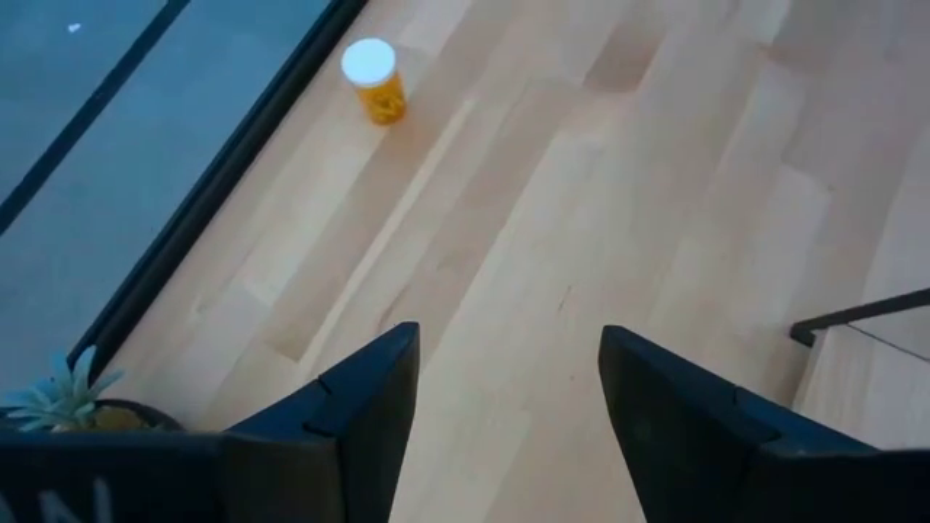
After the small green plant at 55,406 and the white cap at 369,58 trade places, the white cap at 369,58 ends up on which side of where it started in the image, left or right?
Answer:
left
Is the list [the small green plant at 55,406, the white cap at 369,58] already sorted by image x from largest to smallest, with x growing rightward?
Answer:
no
